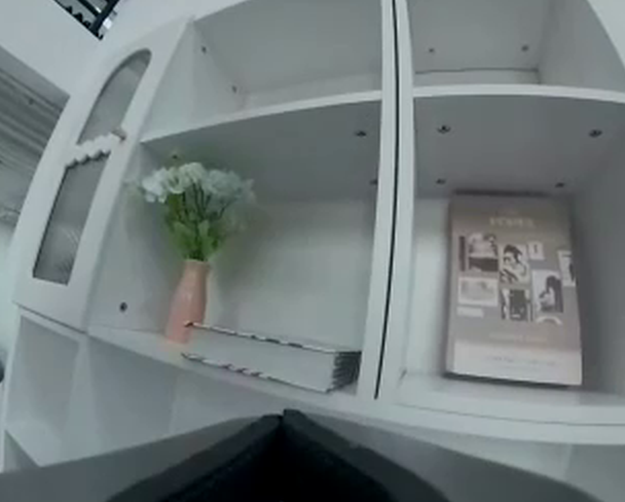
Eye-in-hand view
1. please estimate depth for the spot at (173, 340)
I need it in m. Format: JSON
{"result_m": 0.420}
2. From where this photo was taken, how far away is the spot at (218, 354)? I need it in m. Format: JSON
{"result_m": 0.289}
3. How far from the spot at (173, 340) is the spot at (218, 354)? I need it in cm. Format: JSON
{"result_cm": 17.5}
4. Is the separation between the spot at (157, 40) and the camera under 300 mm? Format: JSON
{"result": false}
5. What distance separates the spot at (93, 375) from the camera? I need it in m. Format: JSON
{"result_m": 0.375}
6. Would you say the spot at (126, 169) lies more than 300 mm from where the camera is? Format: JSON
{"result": true}
